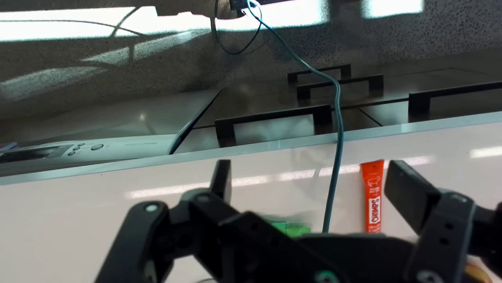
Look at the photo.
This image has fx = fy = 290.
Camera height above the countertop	40.7 centimetres
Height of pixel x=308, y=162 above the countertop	0.0 centimetres
